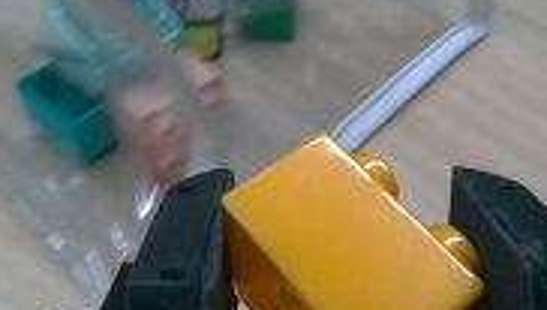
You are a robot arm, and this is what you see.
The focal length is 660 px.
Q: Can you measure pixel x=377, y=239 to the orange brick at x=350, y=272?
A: Around 5 mm.
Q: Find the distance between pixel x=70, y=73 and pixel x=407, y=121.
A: ~123 mm
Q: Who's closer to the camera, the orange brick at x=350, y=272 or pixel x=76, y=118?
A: The orange brick at x=350, y=272 is nearer the lens.
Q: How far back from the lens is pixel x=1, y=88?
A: Pixel x=1, y=88 sits about 254 mm away.
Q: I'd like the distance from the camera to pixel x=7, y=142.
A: Close to 236 mm.
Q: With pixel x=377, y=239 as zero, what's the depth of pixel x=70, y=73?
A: Around 145 mm, I think.
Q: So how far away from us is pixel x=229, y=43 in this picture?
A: It's 276 mm away.
